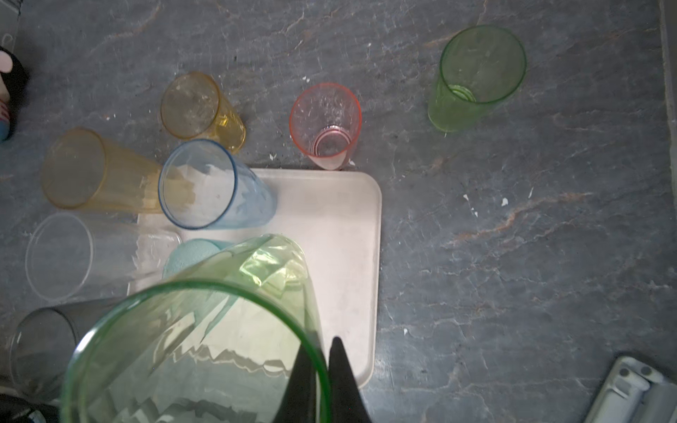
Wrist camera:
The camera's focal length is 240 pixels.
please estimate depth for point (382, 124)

Approximately 13.8 in.

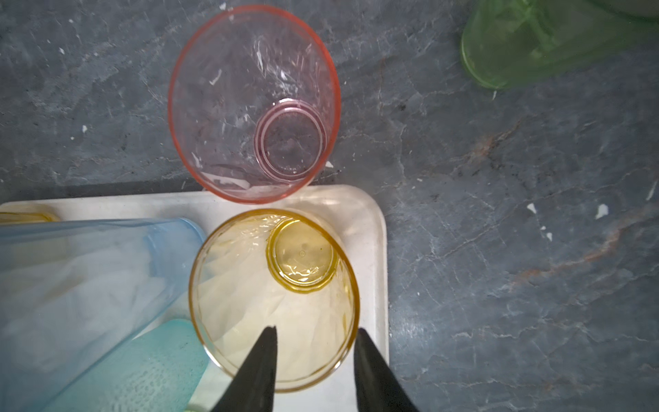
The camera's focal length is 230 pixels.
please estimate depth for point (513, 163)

Approximately 7.0 in.

